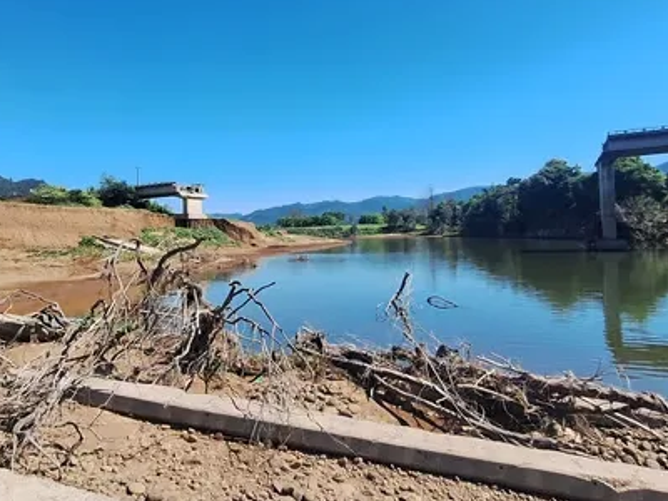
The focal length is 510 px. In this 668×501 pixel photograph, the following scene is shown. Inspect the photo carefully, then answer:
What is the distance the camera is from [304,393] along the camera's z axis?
5024 mm

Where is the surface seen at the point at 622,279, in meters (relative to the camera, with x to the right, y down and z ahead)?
(12.35, 1.21, 24.55)

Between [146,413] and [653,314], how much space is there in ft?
50.0

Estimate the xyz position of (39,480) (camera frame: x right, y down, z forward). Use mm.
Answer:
(-1823, 1411, 2969)

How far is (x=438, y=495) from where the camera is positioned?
11.7 feet

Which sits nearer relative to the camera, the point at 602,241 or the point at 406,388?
the point at 406,388

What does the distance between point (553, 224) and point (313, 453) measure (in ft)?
197

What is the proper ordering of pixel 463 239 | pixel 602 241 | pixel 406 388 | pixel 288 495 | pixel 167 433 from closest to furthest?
1. pixel 288 495
2. pixel 167 433
3. pixel 406 388
4. pixel 602 241
5. pixel 463 239

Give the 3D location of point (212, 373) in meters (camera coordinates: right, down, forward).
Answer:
(-1.37, 1.35, 5.53)

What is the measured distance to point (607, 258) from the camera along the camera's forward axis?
124ft

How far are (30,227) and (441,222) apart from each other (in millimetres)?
58570

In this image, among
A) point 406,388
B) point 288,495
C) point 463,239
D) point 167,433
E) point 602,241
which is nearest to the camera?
point 288,495

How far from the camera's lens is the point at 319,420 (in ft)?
14.1

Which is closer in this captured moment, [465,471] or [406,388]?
[465,471]

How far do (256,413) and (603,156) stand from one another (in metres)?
49.4

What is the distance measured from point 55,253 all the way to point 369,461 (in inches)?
1138

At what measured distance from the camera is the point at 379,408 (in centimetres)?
523

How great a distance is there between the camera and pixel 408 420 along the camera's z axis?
517 cm

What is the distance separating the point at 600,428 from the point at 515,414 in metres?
0.68

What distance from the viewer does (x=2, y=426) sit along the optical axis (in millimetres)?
3959

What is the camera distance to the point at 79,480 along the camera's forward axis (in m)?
3.43

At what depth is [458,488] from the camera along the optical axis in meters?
3.66
